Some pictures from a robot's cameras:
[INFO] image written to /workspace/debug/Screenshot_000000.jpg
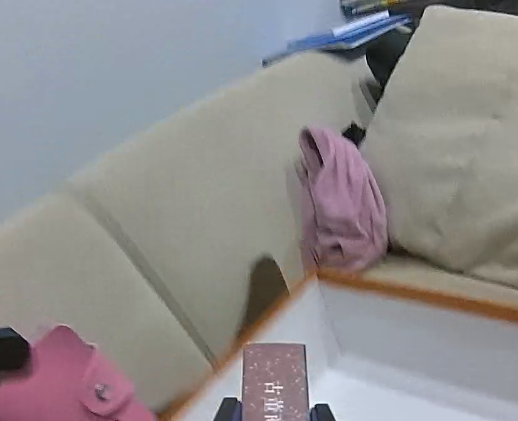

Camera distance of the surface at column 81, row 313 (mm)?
approximately 495 millimeters
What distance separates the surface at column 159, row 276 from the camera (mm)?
approximately 555 millimeters
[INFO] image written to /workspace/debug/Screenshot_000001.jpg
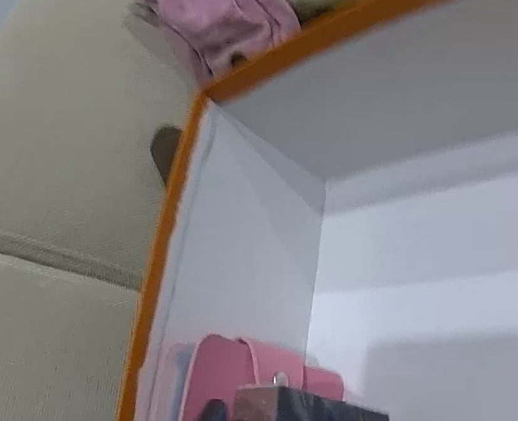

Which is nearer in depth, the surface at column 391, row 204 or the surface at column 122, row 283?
the surface at column 391, row 204
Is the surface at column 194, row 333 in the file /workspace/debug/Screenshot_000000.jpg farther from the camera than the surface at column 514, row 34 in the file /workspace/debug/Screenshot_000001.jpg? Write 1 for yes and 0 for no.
1
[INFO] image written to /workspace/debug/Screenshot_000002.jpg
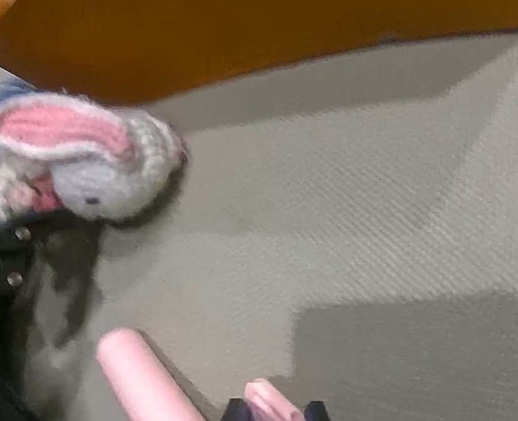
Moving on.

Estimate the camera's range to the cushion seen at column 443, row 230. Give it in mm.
approximately 139 millimeters
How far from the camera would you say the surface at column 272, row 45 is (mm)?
approximately 205 millimeters
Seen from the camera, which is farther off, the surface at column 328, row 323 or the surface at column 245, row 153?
the surface at column 245, row 153
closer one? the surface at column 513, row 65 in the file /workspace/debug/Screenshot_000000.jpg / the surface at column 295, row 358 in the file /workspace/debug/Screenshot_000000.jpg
the surface at column 295, row 358 in the file /workspace/debug/Screenshot_000000.jpg
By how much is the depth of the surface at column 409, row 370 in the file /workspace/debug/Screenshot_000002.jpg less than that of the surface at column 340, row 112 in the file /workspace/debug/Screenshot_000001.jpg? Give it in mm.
109 millimeters
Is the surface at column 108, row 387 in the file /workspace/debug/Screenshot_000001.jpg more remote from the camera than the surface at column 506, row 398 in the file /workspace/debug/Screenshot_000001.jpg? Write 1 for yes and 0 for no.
1
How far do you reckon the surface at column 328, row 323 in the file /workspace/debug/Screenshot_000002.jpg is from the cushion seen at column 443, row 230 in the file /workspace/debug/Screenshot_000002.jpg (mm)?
approximately 48 millimeters
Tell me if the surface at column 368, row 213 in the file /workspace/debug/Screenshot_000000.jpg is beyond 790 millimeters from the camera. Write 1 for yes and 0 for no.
0
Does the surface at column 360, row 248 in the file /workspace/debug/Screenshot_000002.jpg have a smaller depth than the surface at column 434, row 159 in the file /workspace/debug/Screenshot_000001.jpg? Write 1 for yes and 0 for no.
1
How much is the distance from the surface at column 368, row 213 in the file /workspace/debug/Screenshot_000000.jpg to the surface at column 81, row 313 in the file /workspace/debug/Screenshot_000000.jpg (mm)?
approximately 377 millimeters
